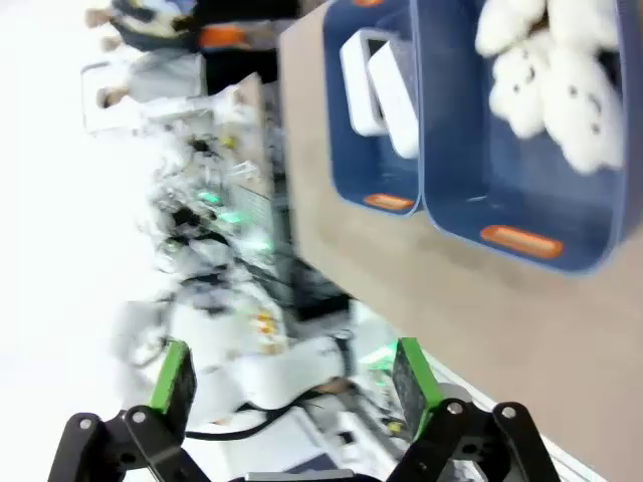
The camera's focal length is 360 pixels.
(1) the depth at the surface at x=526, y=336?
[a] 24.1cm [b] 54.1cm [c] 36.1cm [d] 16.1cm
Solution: [c] 36.1cm
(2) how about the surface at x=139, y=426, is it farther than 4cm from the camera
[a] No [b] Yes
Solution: [b] Yes
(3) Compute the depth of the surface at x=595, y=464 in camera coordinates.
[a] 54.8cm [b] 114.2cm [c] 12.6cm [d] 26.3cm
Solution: [d] 26.3cm
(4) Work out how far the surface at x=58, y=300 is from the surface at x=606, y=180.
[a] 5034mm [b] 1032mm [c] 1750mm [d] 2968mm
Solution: [a] 5034mm
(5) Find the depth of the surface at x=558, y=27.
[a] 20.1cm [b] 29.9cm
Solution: [a] 20.1cm
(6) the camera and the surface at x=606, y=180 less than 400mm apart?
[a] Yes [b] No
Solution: [a] Yes
